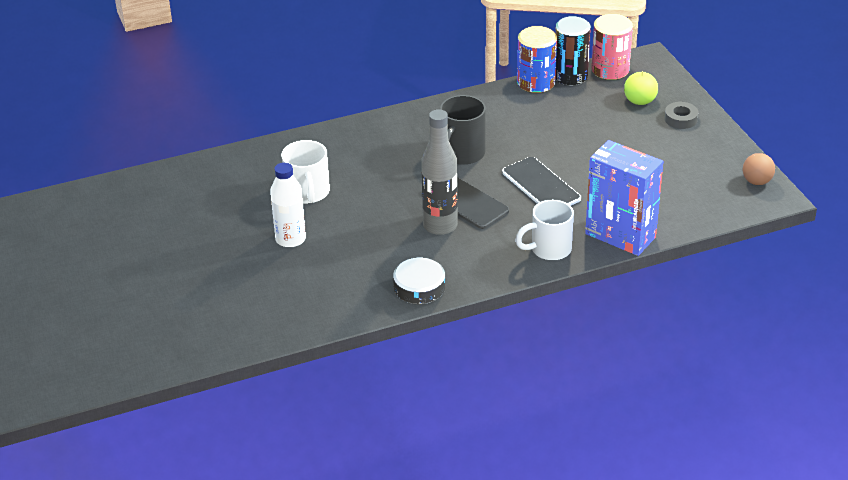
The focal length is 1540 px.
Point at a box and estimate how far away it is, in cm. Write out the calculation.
Location: (623, 197)
Opposite edges: (618, 247), (627, 148)
Size in pixels = sqrt((627 - 618)**2 + (247 - 148)**2) = 99 px
True size ~ 17.6 cm
Distance from the camera = focal length * true size / size in pixels = 1540 * 17.6 / 99 = 273.8 cm
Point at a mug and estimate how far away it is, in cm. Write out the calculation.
Location: (466, 127)
Opposite edges: (459, 95), (476, 161)
Size in pixels = sqrt((476 - 459)**2 + (161 - 95)**2) = 68 px
True size ~ 12.5 cm
Distance from the camera = focal length * true size / size in pixels = 1540 * 12.5 / 68 = 283.1 cm
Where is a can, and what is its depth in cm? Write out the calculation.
Location: (419, 280)
Opposite edges: (393, 281), (444, 281)
Size in pixels = 444 - 393 = 51 px
True size ~ 8.3 cm
Distance from the camera = focal length * true size / size in pixels = 1540 * 8.3 / 51 = 250.6 cm
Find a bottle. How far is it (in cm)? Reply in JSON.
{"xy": [287, 207], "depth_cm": 258.3}
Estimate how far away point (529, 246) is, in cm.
259.3
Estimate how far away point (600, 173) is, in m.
2.549
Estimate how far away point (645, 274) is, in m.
3.942
